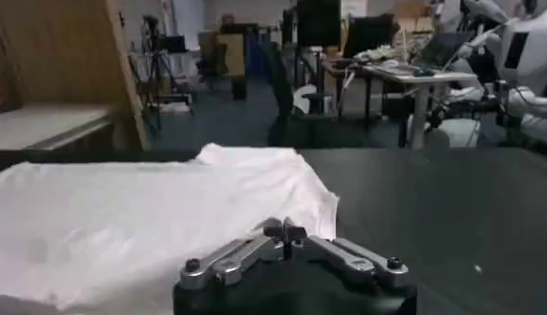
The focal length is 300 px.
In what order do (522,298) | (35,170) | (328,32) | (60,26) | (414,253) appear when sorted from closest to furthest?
1. (522,298)
2. (414,253)
3. (35,170)
4. (60,26)
5. (328,32)

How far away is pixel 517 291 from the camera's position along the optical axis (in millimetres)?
269

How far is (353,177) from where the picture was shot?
1.645 ft

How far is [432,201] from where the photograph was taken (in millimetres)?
418

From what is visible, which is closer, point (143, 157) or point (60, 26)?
point (143, 157)

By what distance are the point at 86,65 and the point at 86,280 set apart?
4.544 ft

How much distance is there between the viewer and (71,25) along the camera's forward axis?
1.314 meters

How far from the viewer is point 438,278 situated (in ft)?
0.944

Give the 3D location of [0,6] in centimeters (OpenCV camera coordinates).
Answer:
(-121.6, -67.2, 132.2)

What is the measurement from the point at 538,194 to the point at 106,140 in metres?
1.363

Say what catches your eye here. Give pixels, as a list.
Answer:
- cloth (128, 224)

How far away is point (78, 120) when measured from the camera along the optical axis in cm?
104.9

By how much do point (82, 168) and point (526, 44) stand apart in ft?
6.081

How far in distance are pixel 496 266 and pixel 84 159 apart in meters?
0.724

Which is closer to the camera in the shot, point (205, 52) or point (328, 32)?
point (328, 32)

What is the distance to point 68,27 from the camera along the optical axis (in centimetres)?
131.8

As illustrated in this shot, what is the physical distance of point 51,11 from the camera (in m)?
1.302

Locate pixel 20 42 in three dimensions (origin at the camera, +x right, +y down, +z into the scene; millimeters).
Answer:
(-1175, -531, 1371)
